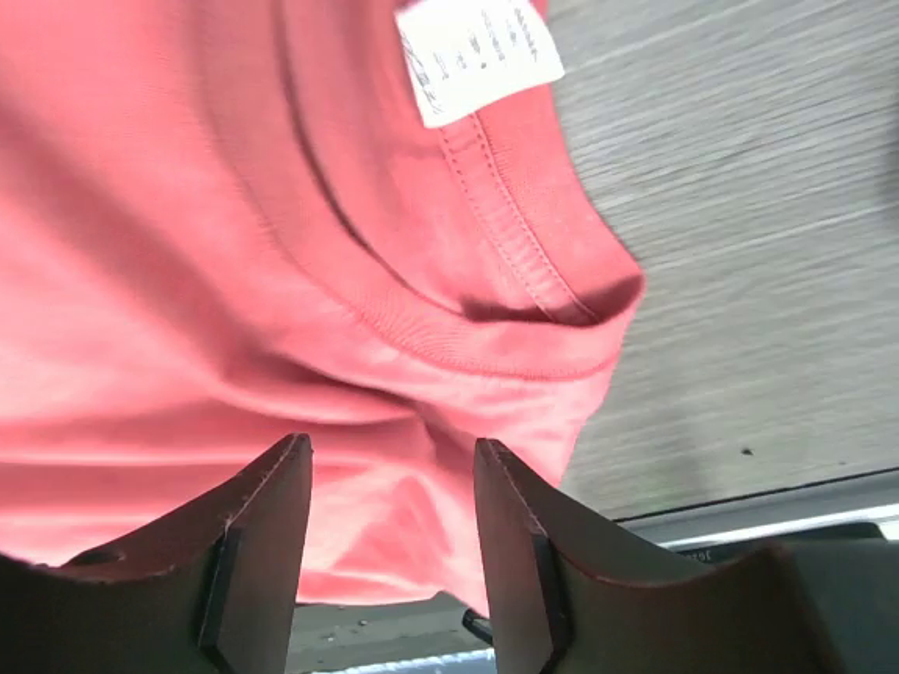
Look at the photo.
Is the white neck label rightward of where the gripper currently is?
yes
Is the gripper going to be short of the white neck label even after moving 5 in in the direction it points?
no
